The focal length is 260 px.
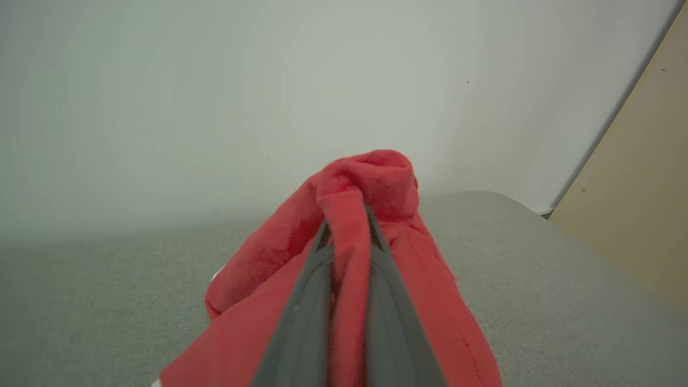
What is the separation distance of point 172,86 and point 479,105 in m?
0.618

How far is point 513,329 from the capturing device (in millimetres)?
280

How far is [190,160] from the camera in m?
0.399

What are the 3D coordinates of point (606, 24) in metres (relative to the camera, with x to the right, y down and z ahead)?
(0.712, -0.492, 0.656)

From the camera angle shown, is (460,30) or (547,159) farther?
(547,159)

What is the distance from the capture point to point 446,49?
495mm

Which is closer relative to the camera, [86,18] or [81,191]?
[86,18]

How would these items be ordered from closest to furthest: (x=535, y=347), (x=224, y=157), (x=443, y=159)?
(x=535, y=347)
(x=224, y=157)
(x=443, y=159)

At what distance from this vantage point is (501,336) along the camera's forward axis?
267 millimetres

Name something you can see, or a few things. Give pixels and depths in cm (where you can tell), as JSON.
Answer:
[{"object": "garment", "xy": [377, 183]}, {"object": "beige panel", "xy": [635, 188], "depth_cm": 75.9}]

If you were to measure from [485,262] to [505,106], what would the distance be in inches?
19.05

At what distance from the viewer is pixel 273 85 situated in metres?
0.397

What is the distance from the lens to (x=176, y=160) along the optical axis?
0.390 metres

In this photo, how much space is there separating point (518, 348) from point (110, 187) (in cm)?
55.7

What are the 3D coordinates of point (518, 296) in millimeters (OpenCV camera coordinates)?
(223, 117, 330)

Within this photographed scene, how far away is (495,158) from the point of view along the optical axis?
0.756 meters

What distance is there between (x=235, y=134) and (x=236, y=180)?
8.1 cm

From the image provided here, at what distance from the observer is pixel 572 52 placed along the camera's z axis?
65.1cm
